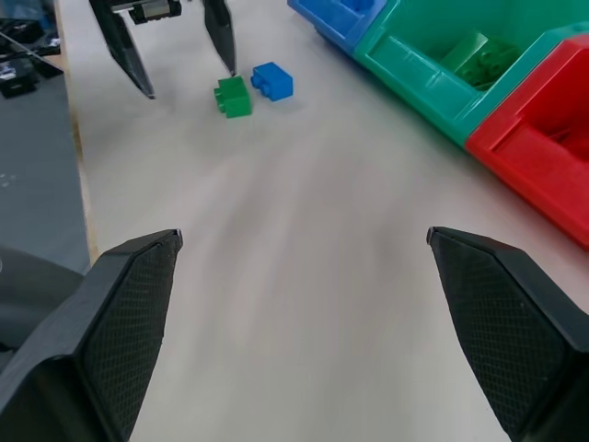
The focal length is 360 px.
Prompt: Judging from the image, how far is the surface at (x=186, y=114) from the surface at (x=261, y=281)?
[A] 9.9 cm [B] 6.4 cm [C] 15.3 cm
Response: [C]

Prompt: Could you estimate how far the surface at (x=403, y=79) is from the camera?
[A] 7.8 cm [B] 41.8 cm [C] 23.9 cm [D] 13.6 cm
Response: [C]

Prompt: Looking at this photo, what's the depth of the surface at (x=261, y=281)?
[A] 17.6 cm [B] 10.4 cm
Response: [A]

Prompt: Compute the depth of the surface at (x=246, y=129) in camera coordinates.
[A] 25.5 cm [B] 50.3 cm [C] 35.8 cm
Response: [A]

